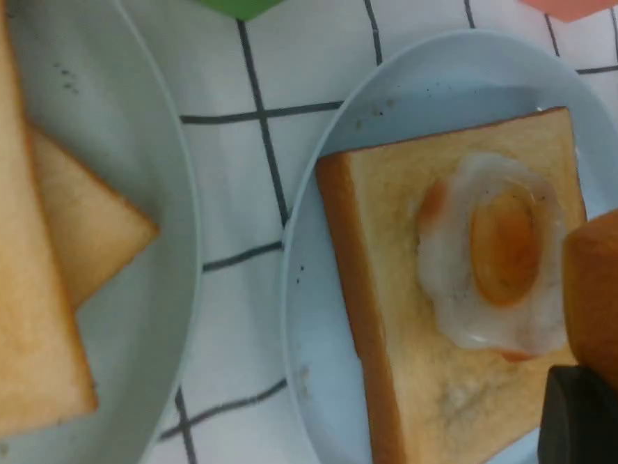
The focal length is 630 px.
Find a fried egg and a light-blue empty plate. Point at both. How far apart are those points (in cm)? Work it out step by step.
Fried egg: at (495, 258), depth ≈ 22.3 cm
Light-blue empty plate: at (433, 84), depth ≈ 23.4 cm
Gap across the image ≈ 6.8 cm
Depth gap = 23.4 - 22.3 = 1.1 cm
Straight-line distance = √(gap across the image² + depth gap²) = √(6.8² + 1.1²) = 6.9 cm
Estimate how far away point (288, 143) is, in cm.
20.4
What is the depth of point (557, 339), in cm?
24.1
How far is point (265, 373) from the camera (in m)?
0.19
